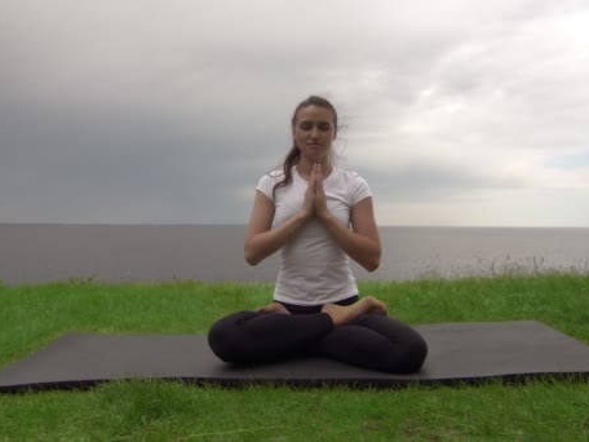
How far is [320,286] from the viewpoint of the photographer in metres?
3.60

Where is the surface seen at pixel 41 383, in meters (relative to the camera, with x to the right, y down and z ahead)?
(-1.35, 0.87, 3.31)

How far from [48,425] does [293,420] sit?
1.07 m

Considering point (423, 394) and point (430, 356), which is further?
point (430, 356)

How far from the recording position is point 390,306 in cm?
560

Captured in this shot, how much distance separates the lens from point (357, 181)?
3.72 m

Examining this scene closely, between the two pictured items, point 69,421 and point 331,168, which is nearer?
point 69,421

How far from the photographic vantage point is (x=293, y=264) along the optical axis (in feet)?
11.9

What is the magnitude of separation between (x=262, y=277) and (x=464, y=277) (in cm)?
2434

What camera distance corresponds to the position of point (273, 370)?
11.2 ft

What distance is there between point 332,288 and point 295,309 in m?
0.25

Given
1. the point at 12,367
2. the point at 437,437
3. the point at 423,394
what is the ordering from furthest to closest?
1. the point at 12,367
2. the point at 423,394
3. the point at 437,437

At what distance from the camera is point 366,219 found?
11.9 ft

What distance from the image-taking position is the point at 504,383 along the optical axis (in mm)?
3196

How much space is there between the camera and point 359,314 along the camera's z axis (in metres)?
3.63

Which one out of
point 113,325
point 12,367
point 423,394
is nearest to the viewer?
point 423,394

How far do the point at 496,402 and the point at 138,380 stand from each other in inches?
65.8

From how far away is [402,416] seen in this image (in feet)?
8.92

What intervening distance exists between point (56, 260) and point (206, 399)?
5088 cm

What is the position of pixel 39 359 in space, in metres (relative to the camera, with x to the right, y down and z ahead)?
(-1.60, 0.87, 3.88)

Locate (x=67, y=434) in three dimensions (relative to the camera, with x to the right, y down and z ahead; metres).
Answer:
(-0.93, 0.88, 2.55)

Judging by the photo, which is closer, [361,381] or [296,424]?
[296,424]

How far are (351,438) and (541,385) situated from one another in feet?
4.01
